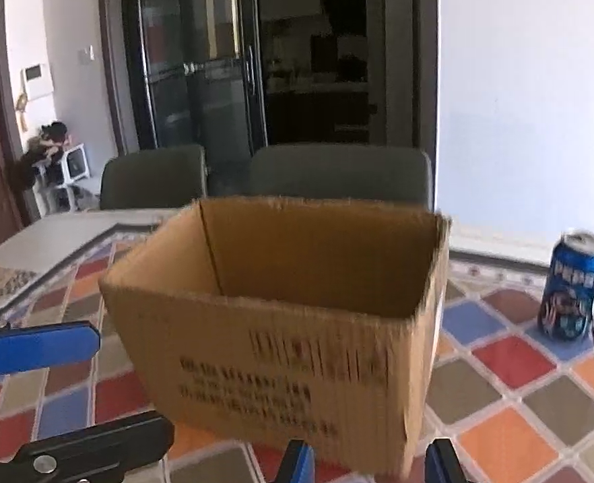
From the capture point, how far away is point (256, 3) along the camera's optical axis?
59.78 inches

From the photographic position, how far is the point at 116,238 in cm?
81.0

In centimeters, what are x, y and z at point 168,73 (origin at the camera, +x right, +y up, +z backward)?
(-63.8, 83.3, -184.3)

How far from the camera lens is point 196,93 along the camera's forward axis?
182.6cm

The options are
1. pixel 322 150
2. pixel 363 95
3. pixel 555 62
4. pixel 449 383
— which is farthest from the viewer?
pixel 363 95

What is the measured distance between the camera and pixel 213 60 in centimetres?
172.5

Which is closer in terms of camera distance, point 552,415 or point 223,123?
point 552,415

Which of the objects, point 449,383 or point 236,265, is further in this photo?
point 236,265

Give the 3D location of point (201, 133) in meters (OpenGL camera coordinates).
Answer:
(-0.459, 0.524, -1.911)

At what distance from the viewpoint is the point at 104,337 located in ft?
1.59

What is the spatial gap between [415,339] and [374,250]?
149 mm

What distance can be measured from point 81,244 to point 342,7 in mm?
3227

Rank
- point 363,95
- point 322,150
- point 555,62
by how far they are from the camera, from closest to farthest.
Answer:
point 322,150 → point 555,62 → point 363,95

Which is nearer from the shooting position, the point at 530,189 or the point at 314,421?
the point at 314,421

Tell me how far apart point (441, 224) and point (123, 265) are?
0.796ft

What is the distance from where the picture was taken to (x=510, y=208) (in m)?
1.30

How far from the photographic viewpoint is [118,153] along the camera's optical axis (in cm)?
202.2

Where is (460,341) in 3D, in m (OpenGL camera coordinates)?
(0.165, -0.098, -0.388)

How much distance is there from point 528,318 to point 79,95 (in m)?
2.34

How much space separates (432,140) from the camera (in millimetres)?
1331

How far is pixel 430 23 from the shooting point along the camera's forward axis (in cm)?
116.7

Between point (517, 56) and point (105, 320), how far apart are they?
4.226ft

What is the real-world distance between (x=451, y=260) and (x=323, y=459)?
0.37 m
